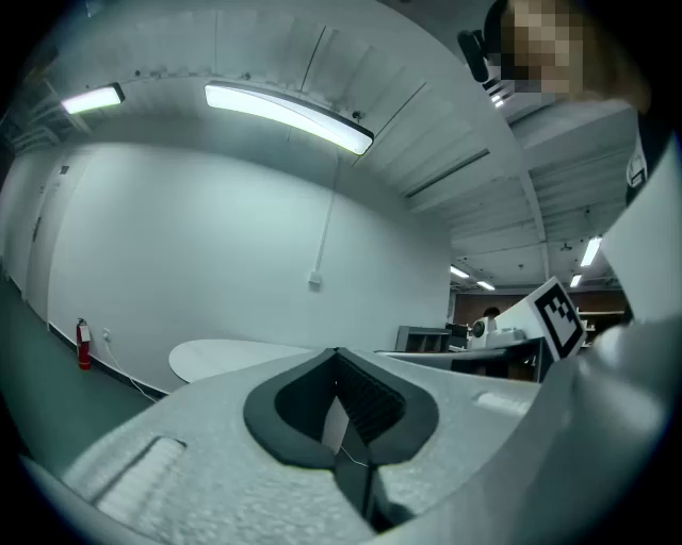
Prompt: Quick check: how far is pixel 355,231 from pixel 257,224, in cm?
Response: Looks like 85.8 cm.

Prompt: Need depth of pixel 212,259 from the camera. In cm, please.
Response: About 100.3 cm from the camera.

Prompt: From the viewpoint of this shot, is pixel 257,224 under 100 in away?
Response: yes

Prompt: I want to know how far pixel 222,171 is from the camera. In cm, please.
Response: Looks like 104.7 cm.

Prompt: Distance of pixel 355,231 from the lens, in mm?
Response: Approximately 1485 mm.

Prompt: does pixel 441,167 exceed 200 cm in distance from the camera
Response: no

